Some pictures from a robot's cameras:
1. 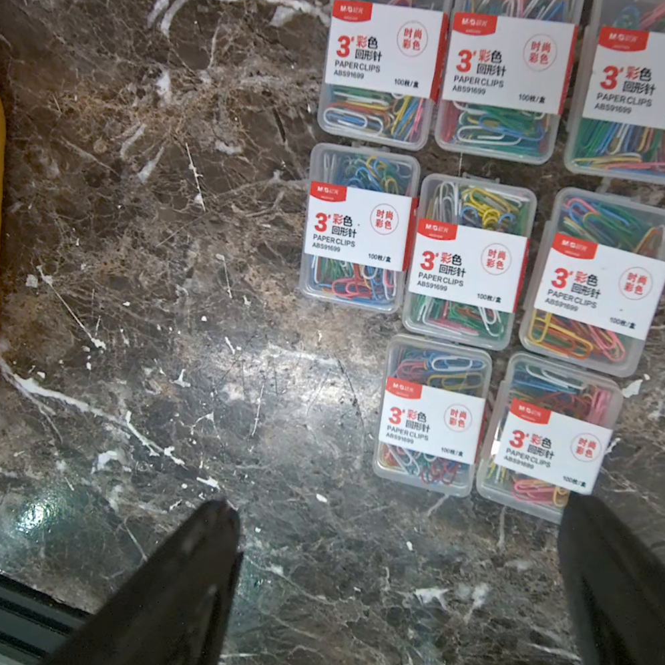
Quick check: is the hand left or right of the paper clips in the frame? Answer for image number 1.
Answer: left
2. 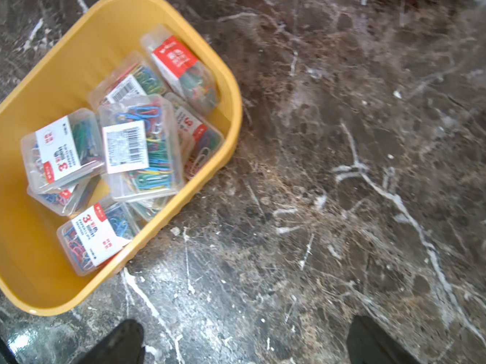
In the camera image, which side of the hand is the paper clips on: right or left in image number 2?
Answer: left
